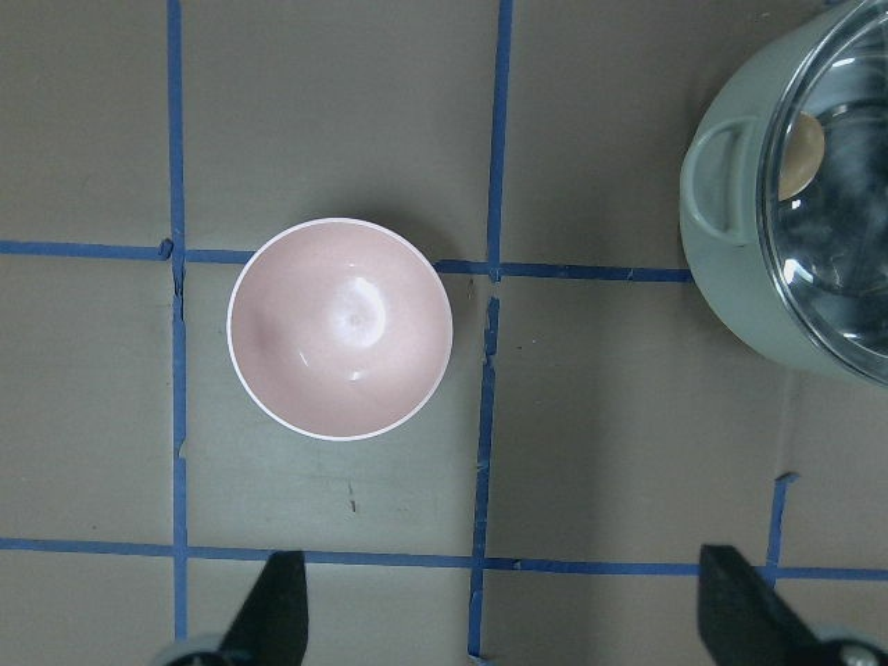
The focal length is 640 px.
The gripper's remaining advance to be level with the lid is 0.30 meters.
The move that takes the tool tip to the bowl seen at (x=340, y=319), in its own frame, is 0.09 meters to the left, 0.03 meters up and 0.33 meters forward.
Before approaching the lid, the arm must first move 0.25 meters to the right and 0.14 meters up.
